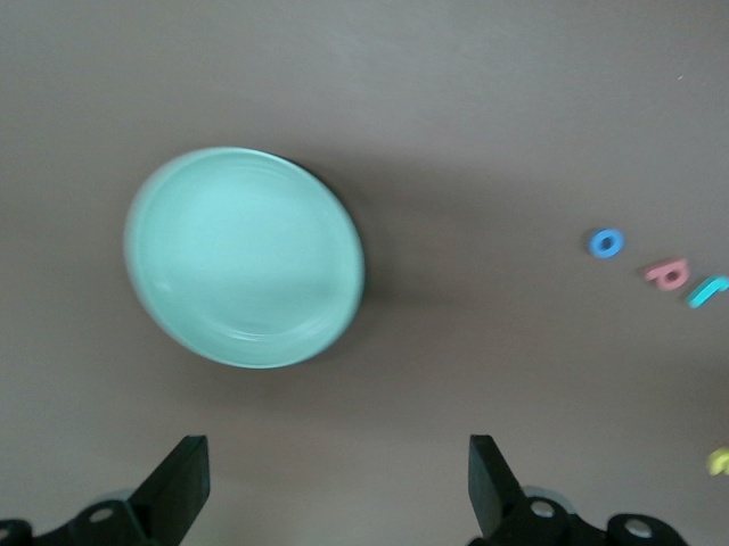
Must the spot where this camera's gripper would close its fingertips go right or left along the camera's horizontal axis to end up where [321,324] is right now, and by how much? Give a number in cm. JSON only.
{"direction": "left", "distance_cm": 3.1}

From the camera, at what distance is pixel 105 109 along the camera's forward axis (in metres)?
0.356

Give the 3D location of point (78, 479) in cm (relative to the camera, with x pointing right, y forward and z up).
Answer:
(-33.2, 50.1, -23.1)

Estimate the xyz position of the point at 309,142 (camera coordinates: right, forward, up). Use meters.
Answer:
(-0.048, 0.358, 0.110)

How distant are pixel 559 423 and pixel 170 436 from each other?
40.8 cm

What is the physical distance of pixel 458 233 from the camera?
0.378 meters

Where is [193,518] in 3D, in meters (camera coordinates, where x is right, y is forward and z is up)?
(-0.054, 0.135, -0.074)

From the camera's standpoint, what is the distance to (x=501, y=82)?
1.098ft

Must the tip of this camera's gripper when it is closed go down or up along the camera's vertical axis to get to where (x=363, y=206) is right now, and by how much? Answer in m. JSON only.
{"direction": "up", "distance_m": 0.123}

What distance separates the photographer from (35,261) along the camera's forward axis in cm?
40.7

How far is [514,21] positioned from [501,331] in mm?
254

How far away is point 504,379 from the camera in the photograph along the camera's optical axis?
0.426 metres

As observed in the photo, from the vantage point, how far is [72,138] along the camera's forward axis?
0.365 meters

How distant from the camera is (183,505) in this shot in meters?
0.130

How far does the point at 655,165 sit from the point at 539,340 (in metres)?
0.175

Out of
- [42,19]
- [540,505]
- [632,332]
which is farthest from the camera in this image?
[632,332]

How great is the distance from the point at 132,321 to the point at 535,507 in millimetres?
418

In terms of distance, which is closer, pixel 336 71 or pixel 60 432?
pixel 336 71

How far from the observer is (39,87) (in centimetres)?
35.2

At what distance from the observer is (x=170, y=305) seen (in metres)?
0.398

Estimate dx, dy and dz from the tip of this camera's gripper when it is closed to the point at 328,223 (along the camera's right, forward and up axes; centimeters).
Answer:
(-2.3, 20.8, 10.8)

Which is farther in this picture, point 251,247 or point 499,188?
point 251,247

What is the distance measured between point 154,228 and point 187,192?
1.68 inches

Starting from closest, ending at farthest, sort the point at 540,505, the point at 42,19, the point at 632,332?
the point at 540,505 < the point at 42,19 < the point at 632,332

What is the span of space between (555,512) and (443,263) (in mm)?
295

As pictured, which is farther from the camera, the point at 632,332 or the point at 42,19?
the point at 632,332

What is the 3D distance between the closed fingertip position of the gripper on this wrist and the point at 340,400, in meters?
0.289
